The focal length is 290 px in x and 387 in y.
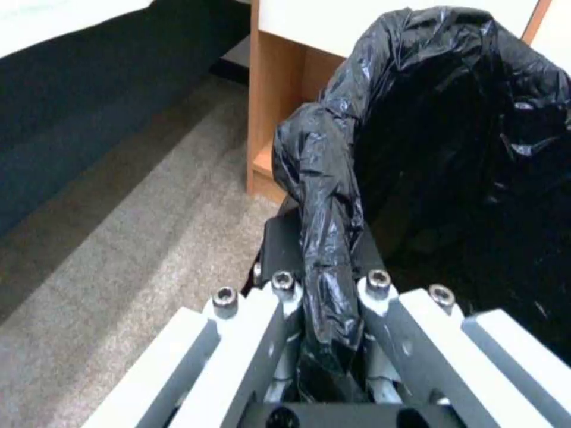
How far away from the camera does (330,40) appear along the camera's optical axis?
445 millimetres

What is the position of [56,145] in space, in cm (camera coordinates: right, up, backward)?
(-26.9, 6.0, -33.8)

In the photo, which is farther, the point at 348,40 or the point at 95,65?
the point at 348,40

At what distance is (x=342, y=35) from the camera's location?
43.5 cm

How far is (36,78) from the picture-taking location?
0.296 metres

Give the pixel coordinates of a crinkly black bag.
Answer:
(452, 119)

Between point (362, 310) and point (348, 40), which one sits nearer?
point (362, 310)

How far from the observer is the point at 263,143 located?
0.654 m

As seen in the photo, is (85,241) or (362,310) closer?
(362,310)

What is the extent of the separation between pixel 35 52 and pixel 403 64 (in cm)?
34.7

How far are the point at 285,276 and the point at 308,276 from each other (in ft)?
0.034

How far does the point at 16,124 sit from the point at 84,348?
0.272 m

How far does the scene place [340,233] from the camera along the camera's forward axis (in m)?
0.091

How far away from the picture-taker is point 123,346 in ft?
1.476

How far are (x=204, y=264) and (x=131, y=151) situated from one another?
13.65 inches

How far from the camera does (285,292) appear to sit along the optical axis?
0.090m

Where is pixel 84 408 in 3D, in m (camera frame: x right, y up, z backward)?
(-0.277, -0.202, -0.395)

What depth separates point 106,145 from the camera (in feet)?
1.348
